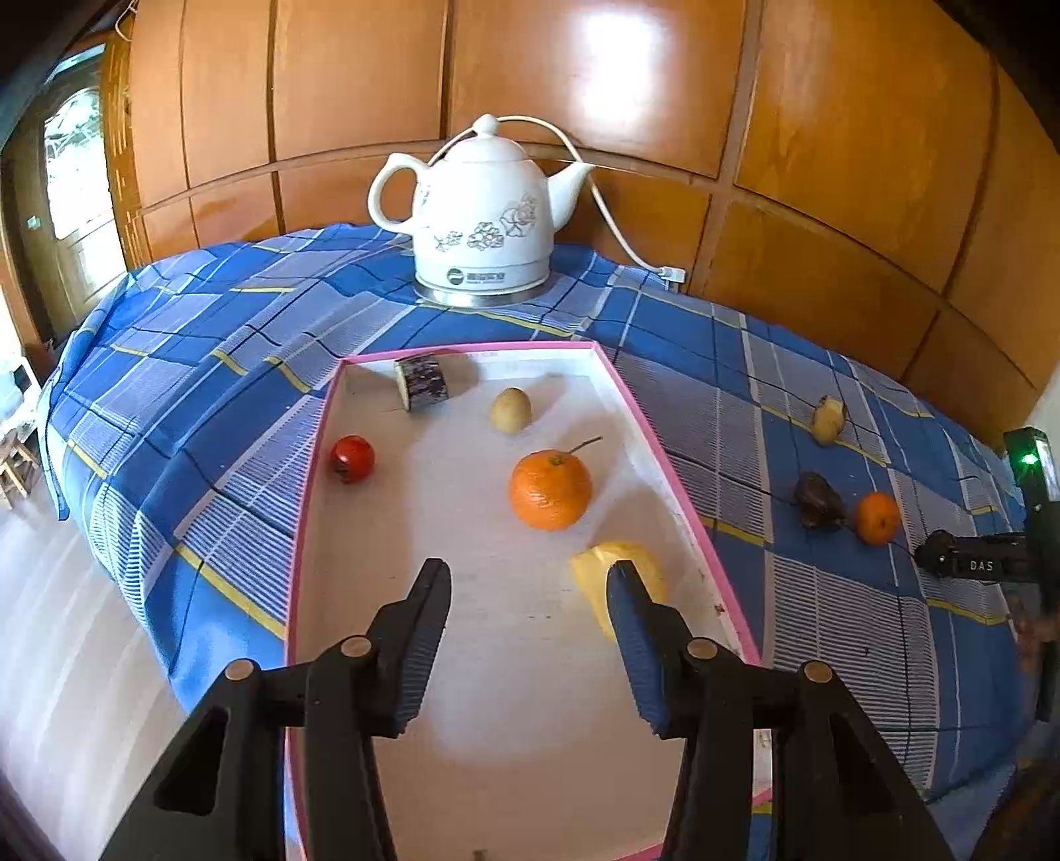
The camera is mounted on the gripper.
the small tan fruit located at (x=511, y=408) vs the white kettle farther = the white kettle
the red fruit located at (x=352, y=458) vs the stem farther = the stem
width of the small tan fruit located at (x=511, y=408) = 26 mm
